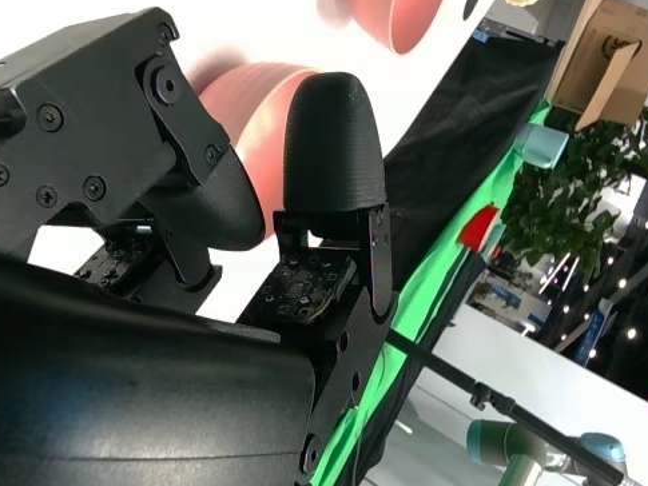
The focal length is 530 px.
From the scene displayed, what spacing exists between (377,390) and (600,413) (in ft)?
4.172

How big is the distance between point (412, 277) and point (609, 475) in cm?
44.8

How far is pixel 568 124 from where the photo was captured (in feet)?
5.939

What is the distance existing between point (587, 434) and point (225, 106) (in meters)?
1.618

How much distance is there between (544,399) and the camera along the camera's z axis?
195.5 centimetres

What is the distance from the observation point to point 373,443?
1.349 m

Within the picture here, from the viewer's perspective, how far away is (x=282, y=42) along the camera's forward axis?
36.6 centimetres

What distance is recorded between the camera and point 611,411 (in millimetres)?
1890

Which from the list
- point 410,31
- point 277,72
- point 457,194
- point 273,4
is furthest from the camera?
point 457,194

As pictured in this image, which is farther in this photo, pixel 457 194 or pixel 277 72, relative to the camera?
pixel 457 194

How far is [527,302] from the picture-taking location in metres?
4.433

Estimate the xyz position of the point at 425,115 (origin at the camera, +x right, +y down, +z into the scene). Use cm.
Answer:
(18.1, -22.8, 93.6)

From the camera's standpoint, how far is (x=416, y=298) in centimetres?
94.1

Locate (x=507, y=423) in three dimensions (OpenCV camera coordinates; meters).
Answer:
(0.604, 0.598, 1.739)

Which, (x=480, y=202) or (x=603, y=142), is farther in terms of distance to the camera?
(x=603, y=142)

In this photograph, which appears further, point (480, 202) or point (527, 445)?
point (527, 445)

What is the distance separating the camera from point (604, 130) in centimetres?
274.0

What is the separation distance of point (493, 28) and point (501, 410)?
27.46 inches

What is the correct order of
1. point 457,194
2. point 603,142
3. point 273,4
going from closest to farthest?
point 273,4, point 457,194, point 603,142

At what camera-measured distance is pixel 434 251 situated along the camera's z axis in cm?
87.8

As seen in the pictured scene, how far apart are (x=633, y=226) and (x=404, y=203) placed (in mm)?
3960

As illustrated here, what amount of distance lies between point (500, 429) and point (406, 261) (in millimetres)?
1102

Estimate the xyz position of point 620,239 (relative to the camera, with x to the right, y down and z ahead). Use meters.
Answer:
(2.389, -0.027, 4.199)
